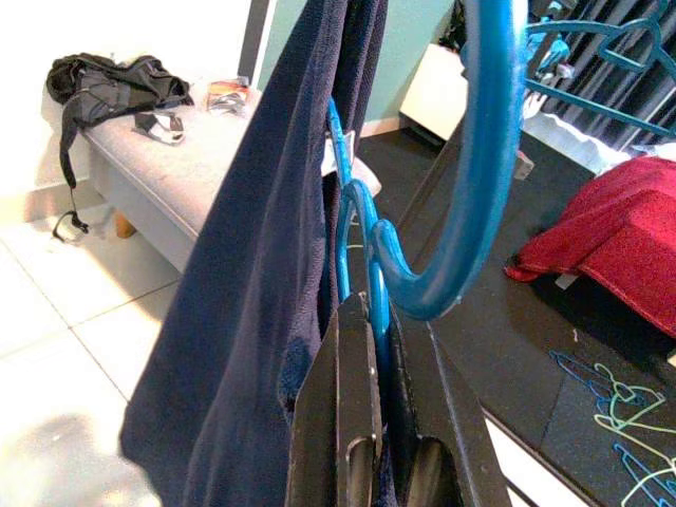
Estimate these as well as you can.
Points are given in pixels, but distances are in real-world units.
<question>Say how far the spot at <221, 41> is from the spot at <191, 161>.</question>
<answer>about 0.499 m</answer>
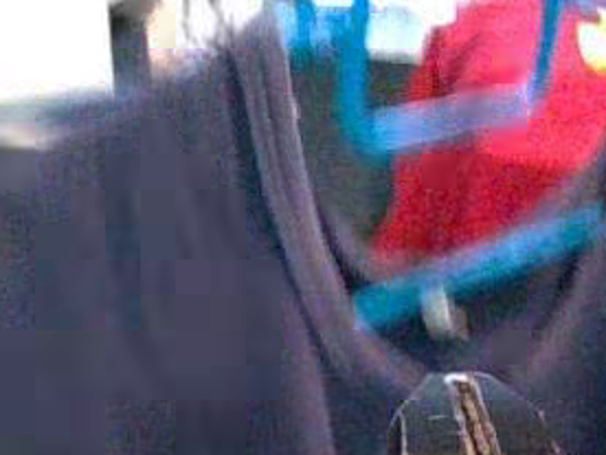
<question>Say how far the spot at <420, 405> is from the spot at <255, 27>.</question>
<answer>about 0.105 m</answer>
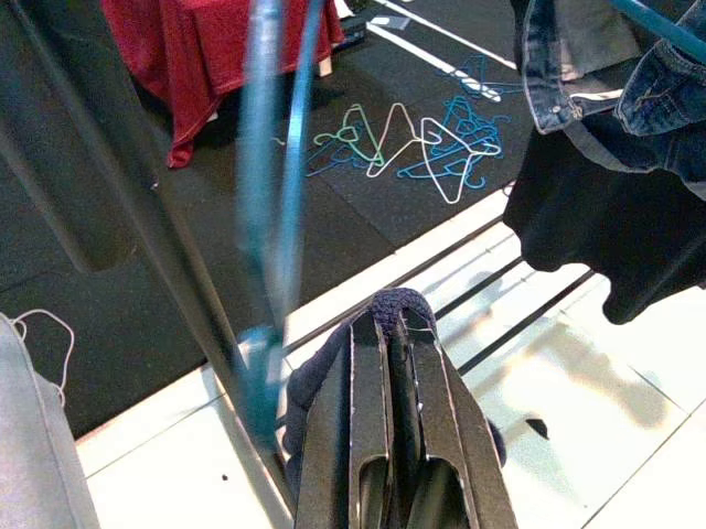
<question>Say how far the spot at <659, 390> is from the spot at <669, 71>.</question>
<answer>about 0.758 m</answer>
